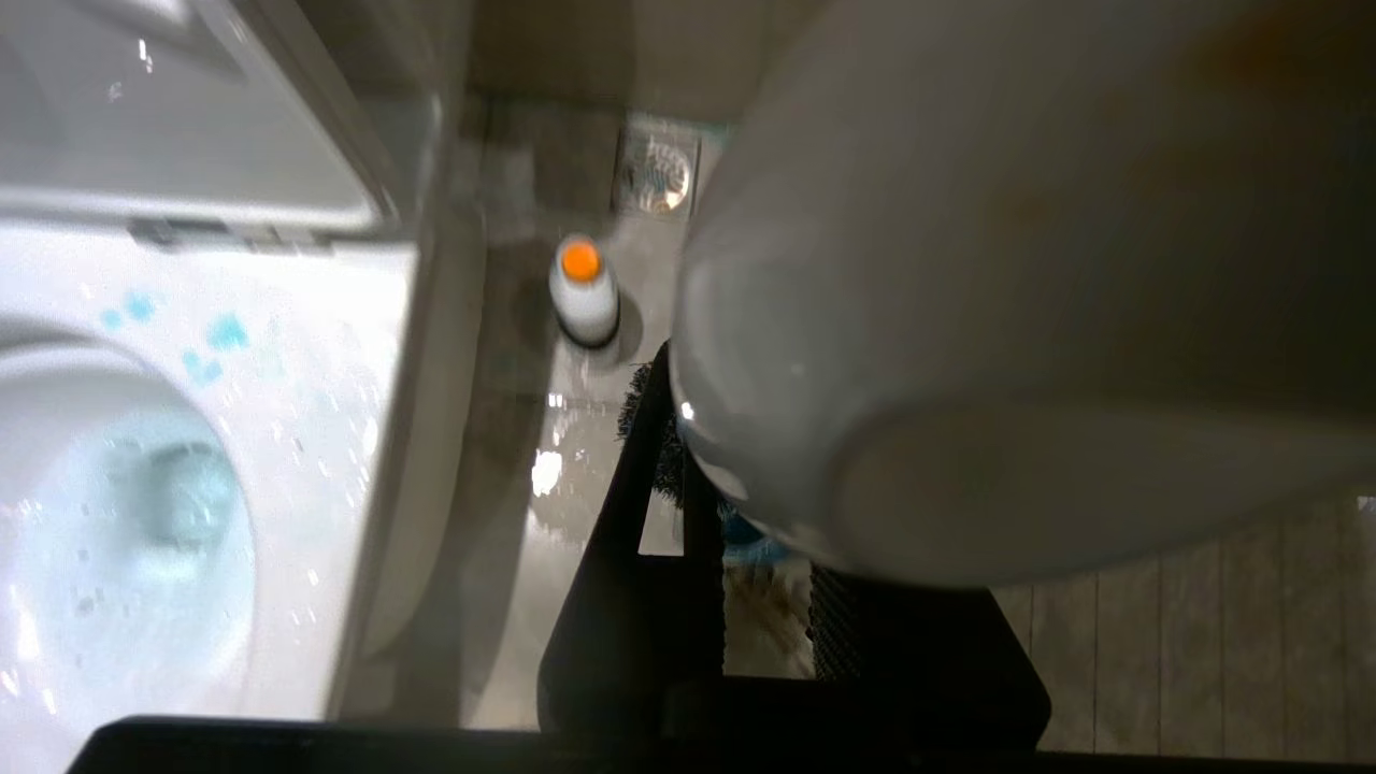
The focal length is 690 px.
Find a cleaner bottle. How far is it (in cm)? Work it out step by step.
Location: (585, 294)
Edge pixels: (551, 301), (615, 281)
Size in the image = sqrt((615 - 551)^2 + (301 - 281)^2) = 67 px
Physical size ≈ 5.7 cm
Distance from the camera = focal length * physical size / size in the image = 690 * 5.7 / 67 = 58.7 cm
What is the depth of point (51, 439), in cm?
47.6
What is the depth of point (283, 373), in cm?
38.0
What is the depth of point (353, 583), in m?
0.375
